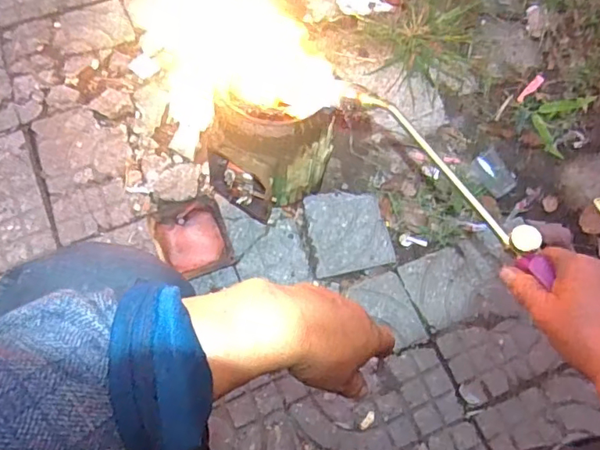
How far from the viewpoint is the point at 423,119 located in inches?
38.35

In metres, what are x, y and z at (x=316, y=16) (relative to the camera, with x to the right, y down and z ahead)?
(0.033, -0.424, 1.044)

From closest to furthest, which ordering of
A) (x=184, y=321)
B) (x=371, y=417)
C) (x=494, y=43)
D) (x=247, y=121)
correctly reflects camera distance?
(x=184, y=321) < (x=247, y=121) < (x=371, y=417) < (x=494, y=43)

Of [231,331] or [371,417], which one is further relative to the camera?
[371,417]

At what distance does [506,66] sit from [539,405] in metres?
0.640

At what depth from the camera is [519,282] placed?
1.486 ft

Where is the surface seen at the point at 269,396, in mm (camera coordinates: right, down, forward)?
(-45, 259, 774)

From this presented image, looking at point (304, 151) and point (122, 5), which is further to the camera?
point (122, 5)

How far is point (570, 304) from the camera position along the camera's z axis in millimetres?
401

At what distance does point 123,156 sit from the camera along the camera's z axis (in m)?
0.897

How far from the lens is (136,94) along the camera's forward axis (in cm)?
95.8

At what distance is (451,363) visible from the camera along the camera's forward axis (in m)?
0.806

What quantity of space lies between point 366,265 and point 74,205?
49.8 centimetres

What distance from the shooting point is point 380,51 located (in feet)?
3.269

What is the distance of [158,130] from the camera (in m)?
0.926

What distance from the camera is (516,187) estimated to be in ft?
3.007

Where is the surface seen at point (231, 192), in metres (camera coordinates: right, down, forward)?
(-0.103, -0.049, 0.773)

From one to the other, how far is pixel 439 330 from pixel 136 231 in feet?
1.711

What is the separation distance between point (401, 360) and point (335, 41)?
0.618 metres

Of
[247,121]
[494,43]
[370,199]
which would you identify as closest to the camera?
[247,121]

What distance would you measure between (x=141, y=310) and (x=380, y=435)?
573 mm

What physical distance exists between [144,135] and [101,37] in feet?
0.835

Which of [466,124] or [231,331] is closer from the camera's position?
[231,331]
